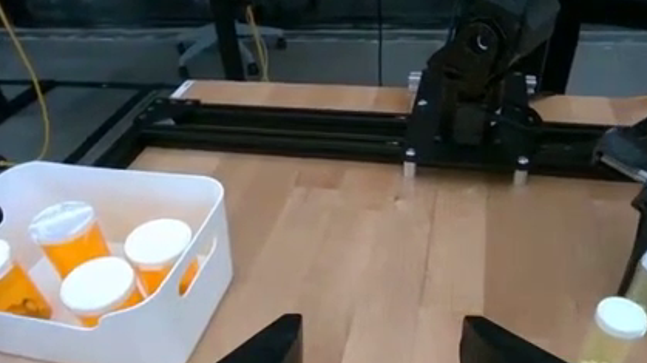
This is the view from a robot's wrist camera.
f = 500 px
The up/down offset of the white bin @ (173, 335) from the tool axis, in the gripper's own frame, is 11 cm down.
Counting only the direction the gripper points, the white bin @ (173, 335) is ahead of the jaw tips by 19 cm.
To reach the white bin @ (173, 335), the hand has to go left.
